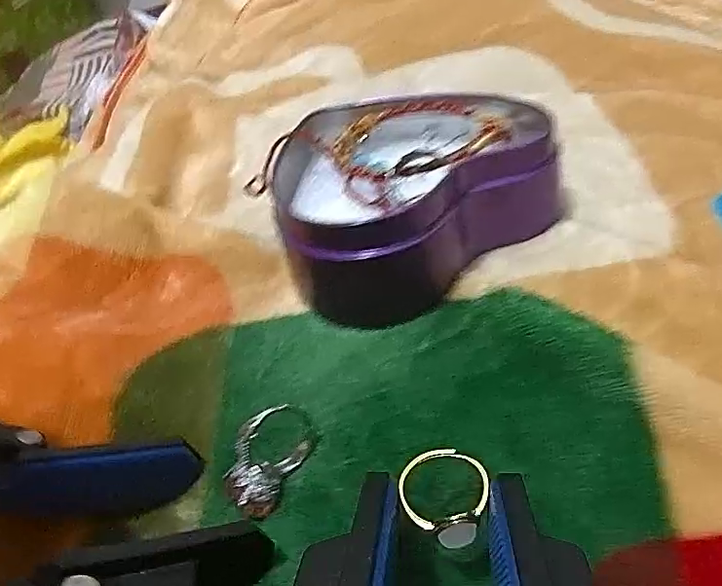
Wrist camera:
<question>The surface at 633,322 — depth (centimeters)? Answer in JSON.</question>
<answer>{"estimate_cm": 15.0}</answer>
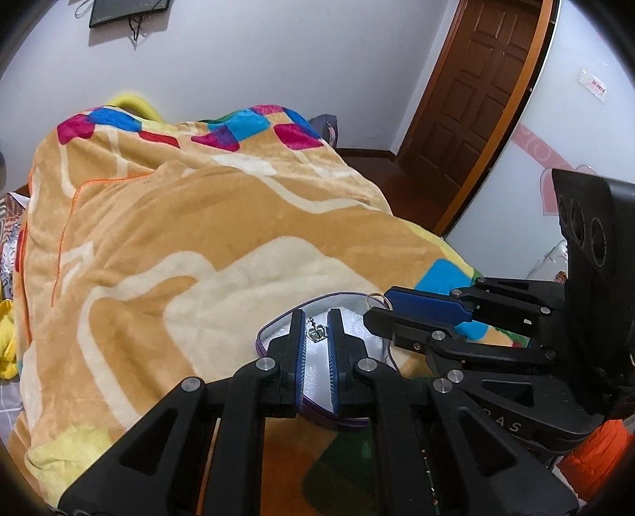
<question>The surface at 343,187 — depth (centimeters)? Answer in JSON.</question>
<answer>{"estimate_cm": 50.5}</answer>
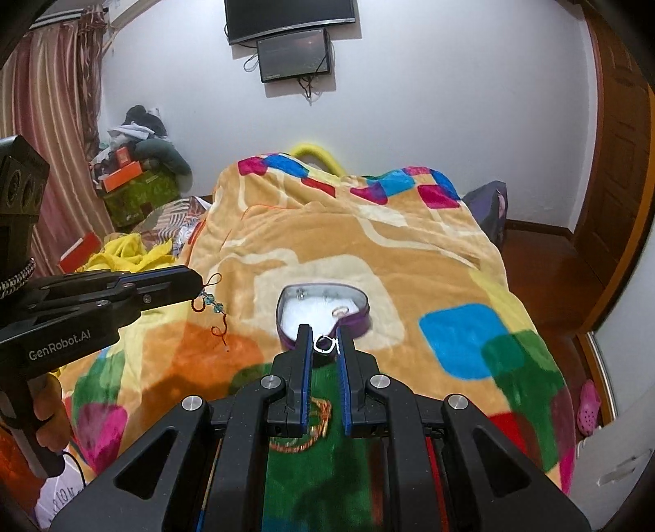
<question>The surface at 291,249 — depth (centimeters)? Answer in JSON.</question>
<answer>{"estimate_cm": 38.5}</answer>
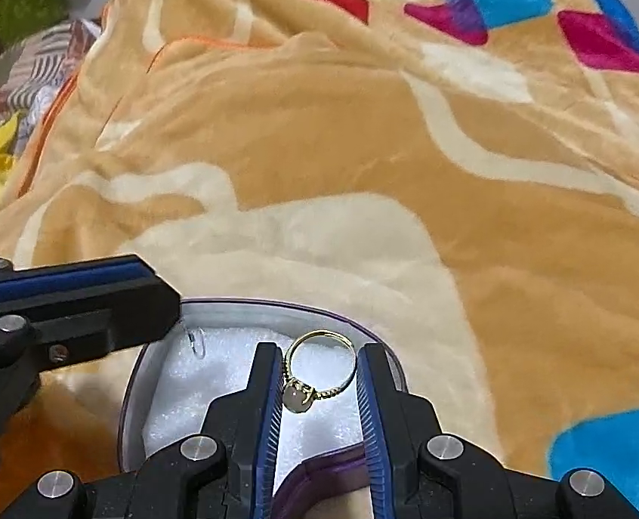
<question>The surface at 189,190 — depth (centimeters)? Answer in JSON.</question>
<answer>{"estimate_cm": 25.5}</answer>
